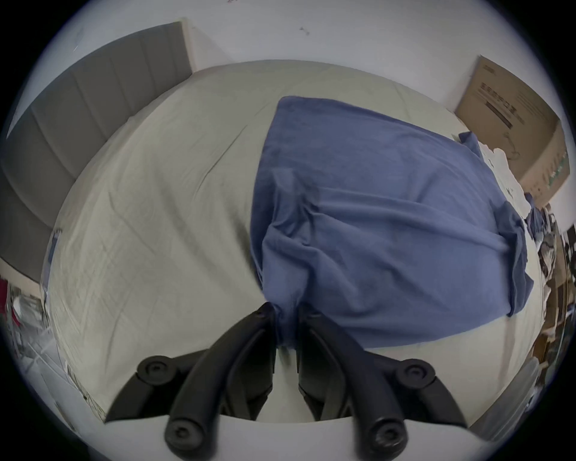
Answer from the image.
Input: How distant is the surface at [242, 134] from the surface at [399, 282]?
[1] 13.7 centimetres [2] 45.2 centimetres [3] 24.9 centimetres
Output: 3
Input: Need to know the nearer one: the surface at [262, 239] or the surface at [226, 88].
[1] the surface at [262, 239] [2] the surface at [226, 88]
Output: 1
Input: Pick the farther one: the surface at [242, 134] or the surface at [387, 247].
[1] the surface at [242, 134] [2] the surface at [387, 247]
Output: 1
Input: What depth would a depth sensor at the camera report for the surface at [307, 151]?
[1] 18.6 centimetres [2] 9.1 centimetres
Output: 1
Input: Give the depth of the surface at [360, 220] relative to the camera.
[1] 10.5 centimetres [2] 30.1 centimetres [3] 15.0 centimetres [4] 21.2 centimetres
Output: 3
Input: How far does the camera sit from the surface at [399, 282]?
[1] 7.4 centimetres [2] 21.4 centimetres [3] 36.3 centimetres [4] 12.6 centimetres
Output: 4
